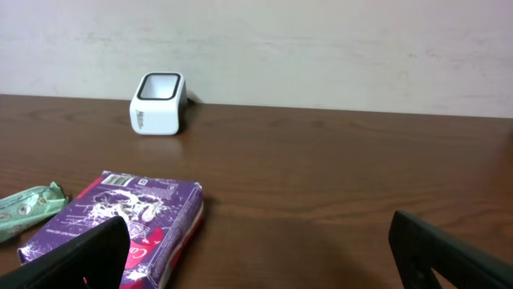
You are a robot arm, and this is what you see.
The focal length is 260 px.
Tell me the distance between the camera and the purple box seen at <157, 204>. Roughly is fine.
10 inches
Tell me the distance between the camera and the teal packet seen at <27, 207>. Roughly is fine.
11 inches
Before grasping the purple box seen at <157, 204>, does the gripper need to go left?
yes
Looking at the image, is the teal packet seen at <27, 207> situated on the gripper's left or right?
left
